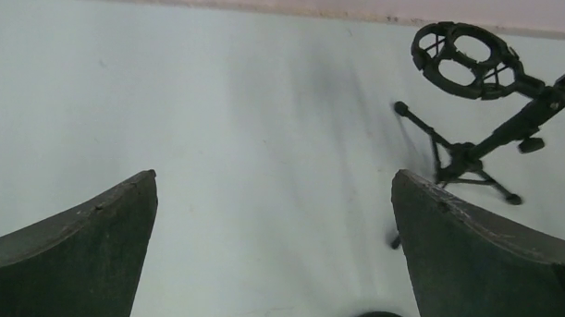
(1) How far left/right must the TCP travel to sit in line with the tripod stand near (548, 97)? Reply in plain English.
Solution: Probably 9.1 in to the right.
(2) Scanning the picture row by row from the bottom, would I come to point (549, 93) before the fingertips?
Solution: No.
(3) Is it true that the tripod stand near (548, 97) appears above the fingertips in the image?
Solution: Yes.
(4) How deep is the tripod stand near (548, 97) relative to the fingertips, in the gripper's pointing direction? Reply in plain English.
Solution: I'd say 6.1 in.
